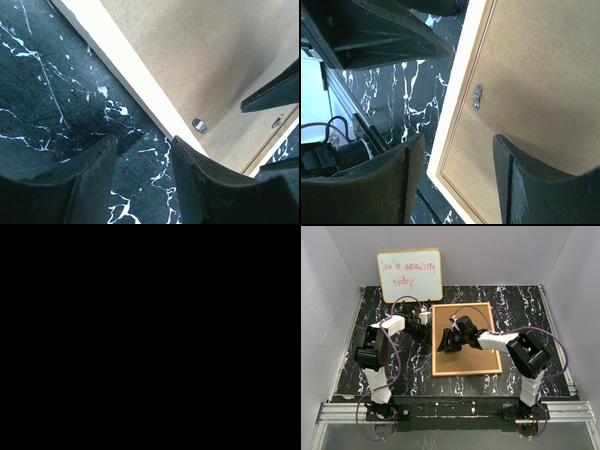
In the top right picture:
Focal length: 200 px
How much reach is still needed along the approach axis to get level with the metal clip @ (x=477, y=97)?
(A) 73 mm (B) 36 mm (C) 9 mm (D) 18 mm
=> B
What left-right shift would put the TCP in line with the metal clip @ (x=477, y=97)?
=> 16 mm to the right
